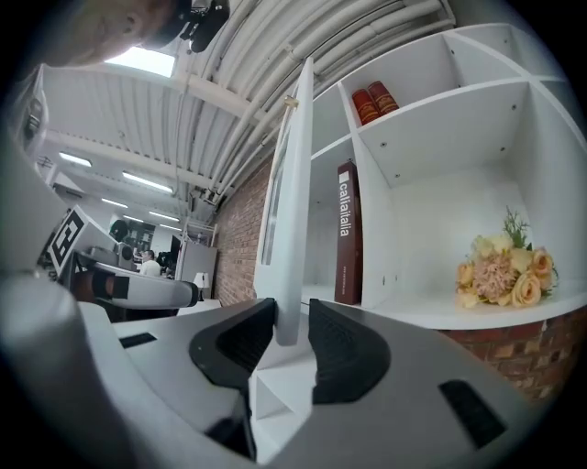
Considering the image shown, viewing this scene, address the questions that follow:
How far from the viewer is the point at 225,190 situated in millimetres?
2237

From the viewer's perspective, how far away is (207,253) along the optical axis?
6.675ft

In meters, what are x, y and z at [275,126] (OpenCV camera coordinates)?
(-0.186, -1.078, 1.196)

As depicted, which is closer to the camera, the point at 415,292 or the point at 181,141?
the point at 415,292

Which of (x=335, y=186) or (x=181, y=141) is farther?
(x=181, y=141)

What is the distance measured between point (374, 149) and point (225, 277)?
195.6 centimetres

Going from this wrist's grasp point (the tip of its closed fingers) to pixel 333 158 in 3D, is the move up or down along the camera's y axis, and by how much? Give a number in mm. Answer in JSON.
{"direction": "up", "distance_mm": 229}

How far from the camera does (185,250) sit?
1816 millimetres

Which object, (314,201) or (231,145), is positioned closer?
(314,201)

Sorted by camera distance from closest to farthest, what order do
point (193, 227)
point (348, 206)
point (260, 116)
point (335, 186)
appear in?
point (348, 206) < point (335, 186) < point (260, 116) < point (193, 227)

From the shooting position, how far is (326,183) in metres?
0.395

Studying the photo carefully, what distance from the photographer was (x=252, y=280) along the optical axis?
105.4 centimetres

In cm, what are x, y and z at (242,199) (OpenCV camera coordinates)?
(-70.6, -46.5, 180.8)

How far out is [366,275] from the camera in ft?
0.539

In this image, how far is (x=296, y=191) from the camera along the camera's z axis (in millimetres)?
115

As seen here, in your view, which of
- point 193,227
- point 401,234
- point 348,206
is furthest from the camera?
point 193,227

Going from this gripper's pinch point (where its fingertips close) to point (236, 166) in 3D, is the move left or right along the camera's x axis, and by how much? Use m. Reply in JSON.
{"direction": "left", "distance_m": 0.745}

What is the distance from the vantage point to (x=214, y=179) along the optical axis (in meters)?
1.951

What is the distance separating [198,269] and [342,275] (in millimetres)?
2360

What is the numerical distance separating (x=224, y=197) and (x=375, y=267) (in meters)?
3.503

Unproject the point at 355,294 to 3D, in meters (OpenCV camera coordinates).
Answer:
(0.086, 0.086, 0.175)

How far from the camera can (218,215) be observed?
3196 millimetres

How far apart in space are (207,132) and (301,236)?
233.0cm

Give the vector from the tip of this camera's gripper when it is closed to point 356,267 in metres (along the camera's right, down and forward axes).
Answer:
(0.095, -0.005, 0.077)

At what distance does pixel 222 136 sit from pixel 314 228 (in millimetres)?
2035

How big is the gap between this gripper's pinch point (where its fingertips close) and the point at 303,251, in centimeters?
4.1

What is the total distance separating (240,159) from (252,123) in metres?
0.468
